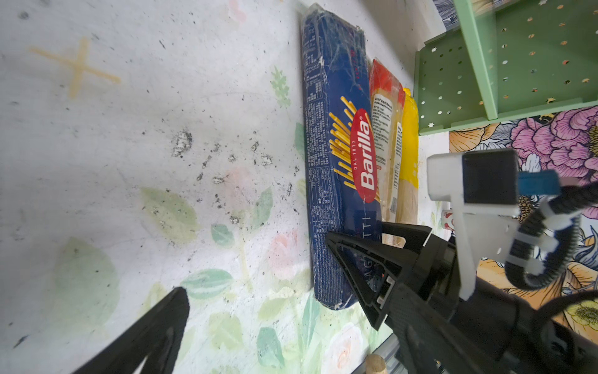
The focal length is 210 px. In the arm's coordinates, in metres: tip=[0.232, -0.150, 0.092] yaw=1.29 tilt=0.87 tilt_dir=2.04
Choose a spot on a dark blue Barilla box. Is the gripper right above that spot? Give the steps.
Dark blue Barilla box: pixel (336, 161)
Where the gripper would land: (215, 260)
Gap right in the image ≈ 0.101 m
Gap up in the image ≈ 0.076 m
Image right, in the arm's axes = (cos(yaw), sin(yaw)) = (cos(1.29), sin(1.29)) = (0.277, 0.961)
Image up, in the arm's axes = (-sin(yaw), cos(yaw)) = (-0.961, 0.277)
Move = gap right * image right + gap up * image up = 0.101 * (0.277, 0.961) + 0.076 * (-0.961, 0.277) = (-0.045, 0.118) m
New position = tip + move = (0.232, -0.150) + (-0.045, 0.118) = (0.187, -0.032) m
Length of the move = sqrt((-0.045)^2 + 0.118^2) = 0.126 m
Lined up (within 0.02 m)? 0.126 >= 0.02, so no
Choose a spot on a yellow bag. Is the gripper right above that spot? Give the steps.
Yellow bag: pixel (410, 145)
Where the gripper would land: (215, 260)
Gap right in the image ≈ 0.303 m
Gap up in the image ≈ 0.122 m
Image right, in the arm's axes = (cos(yaw), sin(yaw)) = (cos(1.29), sin(1.29)) = (0.277, 0.961)
Image up, in the arm's axes = (-sin(yaw), cos(yaw)) = (-0.961, 0.277)
Move = gap right * image right + gap up * image up = 0.303 * (0.277, 0.961) + 0.122 * (-0.961, 0.277) = (-0.033, 0.325) m
New position = tip + move = (0.232, -0.150) + (-0.033, 0.325) = (0.199, 0.175) m
Length of the move = sqrt((-0.033)^2 + 0.325^2) = 0.327 m
Lined up (within 0.02 m)? 0.327 >= 0.02, so no
